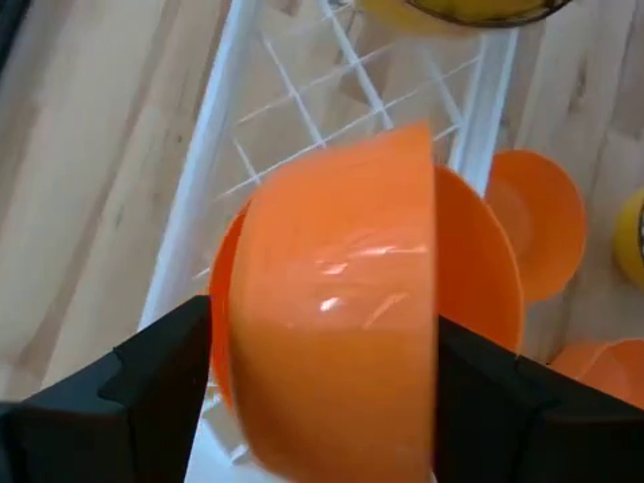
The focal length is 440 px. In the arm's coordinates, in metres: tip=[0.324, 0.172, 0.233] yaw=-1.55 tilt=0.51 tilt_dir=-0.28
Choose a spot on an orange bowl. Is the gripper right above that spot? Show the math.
Orange bowl: at (533, 199)
Going straight down, the gripper lands at: (309, 321)
Gap right in the image ≈ 0.257 m
Gap up in the image ≈ 0.096 m
Image right, in the arm's axes = (cos(yaw), sin(yaw)) = (cos(-1.55), sin(-1.55)) = (0.021, -1.000)
Image up, in the arm's axes = (-sin(yaw), cos(yaw)) = (1.000, 0.021)
Move = gap right × image right + gap up × image up = 0.257 × (0.021, -1.000) + 0.096 × (1.000, 0.021) = (0.101, -0.255) m
Goal = tip + move = (0.324, 0.172) + (0.101, -0.255) = (0.425, -0.083) m
Distance to move = √(0.101² + (-0.255)²) = 0.274 m
Lined up (within 0.02 m)? 0.274 ≥ 0.02, so no
